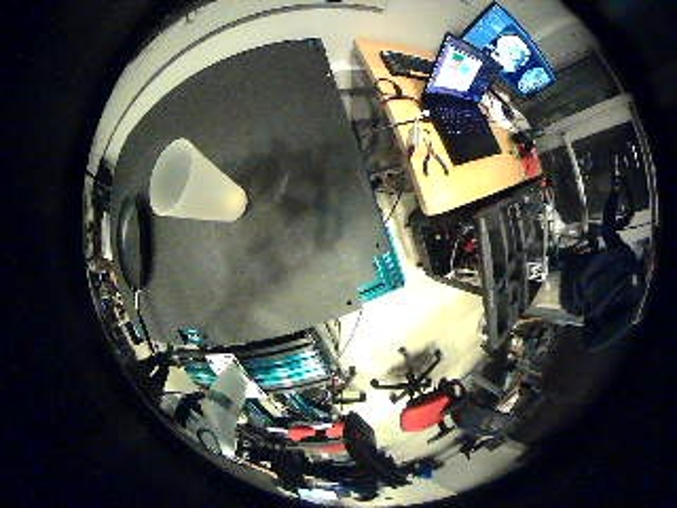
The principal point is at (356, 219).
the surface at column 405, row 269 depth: 122.5 centimetres
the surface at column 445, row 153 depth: 42.9 centimetres
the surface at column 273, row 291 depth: 25.8 centimetres
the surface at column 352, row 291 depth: 29.9 centimetres
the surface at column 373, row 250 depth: 32.2 centimetres
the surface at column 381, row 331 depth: 110.9 centimetres
